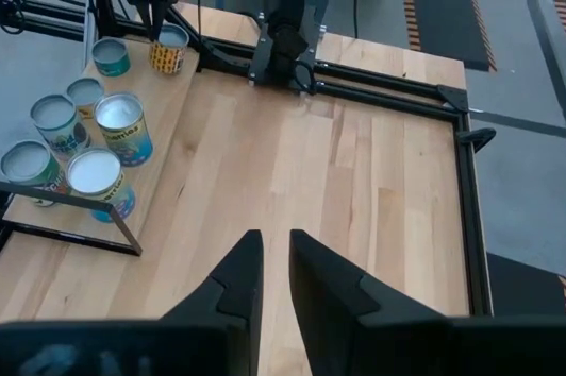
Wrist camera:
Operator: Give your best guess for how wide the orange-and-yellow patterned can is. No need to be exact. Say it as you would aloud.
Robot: six centimetres
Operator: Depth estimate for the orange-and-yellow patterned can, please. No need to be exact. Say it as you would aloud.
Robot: fifty-nine centimetres
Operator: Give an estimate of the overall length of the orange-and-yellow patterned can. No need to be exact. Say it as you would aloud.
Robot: nine centimetres
